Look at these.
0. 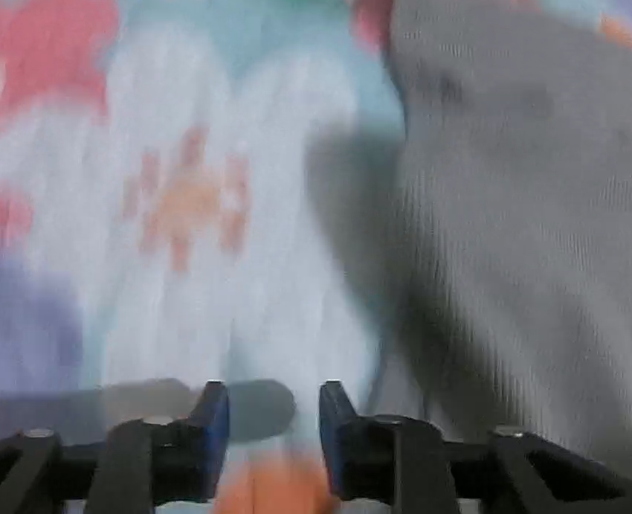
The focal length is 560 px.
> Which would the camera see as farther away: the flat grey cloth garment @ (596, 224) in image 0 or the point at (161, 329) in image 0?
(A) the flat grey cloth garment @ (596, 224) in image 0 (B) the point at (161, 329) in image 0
A
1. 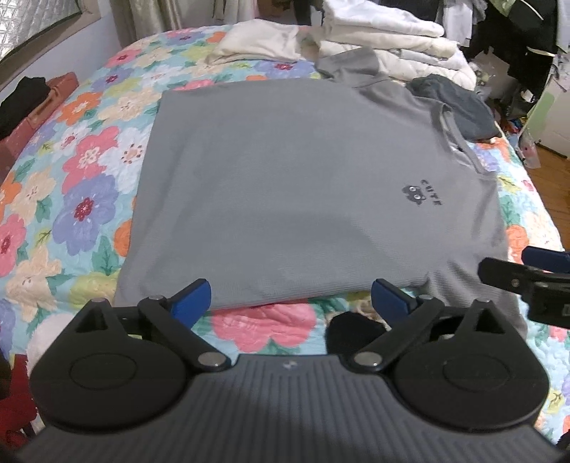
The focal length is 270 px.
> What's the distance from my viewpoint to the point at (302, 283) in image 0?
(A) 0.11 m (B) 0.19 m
B
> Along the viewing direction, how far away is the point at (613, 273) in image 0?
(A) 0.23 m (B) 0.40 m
A
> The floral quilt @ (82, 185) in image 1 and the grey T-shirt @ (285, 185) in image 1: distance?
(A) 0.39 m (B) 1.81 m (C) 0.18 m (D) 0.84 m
A
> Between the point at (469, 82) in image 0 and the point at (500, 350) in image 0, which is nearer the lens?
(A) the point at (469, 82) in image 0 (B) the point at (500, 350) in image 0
B
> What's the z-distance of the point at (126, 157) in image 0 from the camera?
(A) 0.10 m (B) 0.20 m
B
